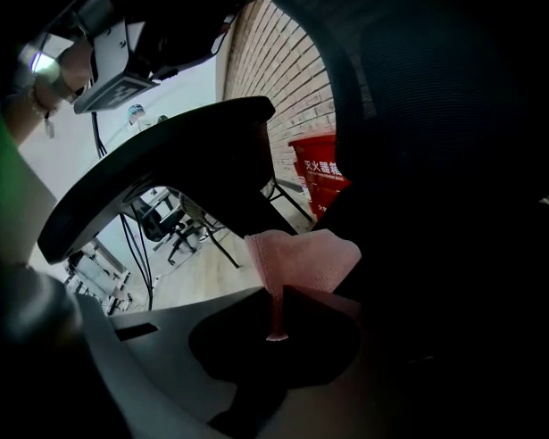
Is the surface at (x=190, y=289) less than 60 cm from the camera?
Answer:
No
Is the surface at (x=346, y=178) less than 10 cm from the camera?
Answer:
No
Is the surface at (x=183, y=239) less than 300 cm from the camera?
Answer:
Yes
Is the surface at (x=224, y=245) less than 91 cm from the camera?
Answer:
No
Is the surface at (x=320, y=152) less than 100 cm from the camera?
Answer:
Yes
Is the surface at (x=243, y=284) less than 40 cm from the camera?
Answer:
No
